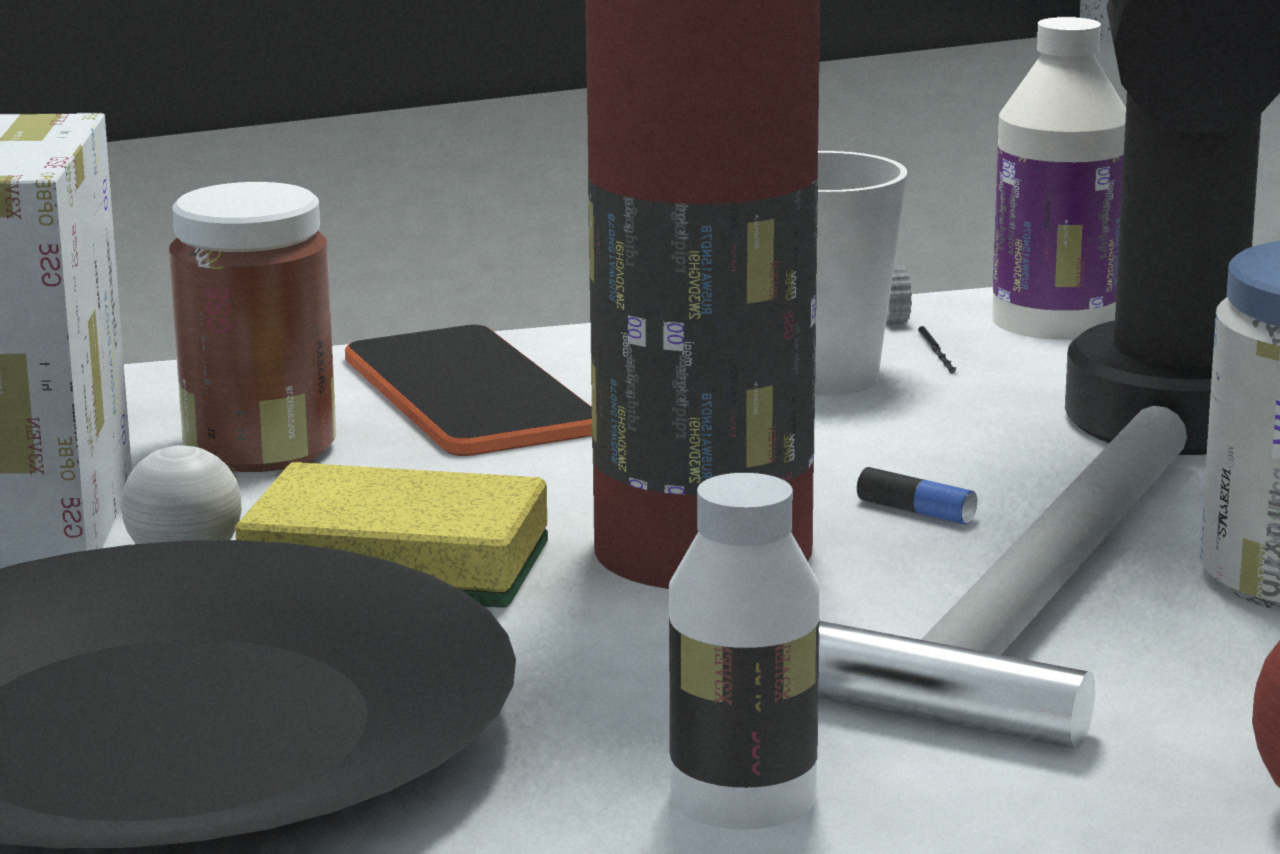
### Estimate the camera's range to the ball at column 180, row 497. I need it in centimetres.
about 106.0 cm

### I'd like the distance from the camera to the surface at column 766, row 285. I need it in centimetres.
about 102.2 cm

### The phone at column 471, row 389 — depth? I need it in centimetres.
about 126.0 cm

### Say whether the surface at column 637, row 300 is located less than 130 cm from the camera that shot this.
yes

### I need the actual distance from the phone at column 471, row 389 to the plate at column 228, row 688, not the on-screen one. I need it in centimetres.
about 31.8 cm

### what is the distance from camera to the surface at column 890, row 197 minus the distance to the surface at column 657, row 644
I need it in centimetres.
about 23.1 cm

### Could you estimate how far the plate at column 228, row 688 is from the camera? I need it in centimetres.
about 97.0 cm

### Calculate the distance from the sponge at column 412, row 521 to the ball at column 180, row 497. I need it in centimetres.
about 9.1 cm

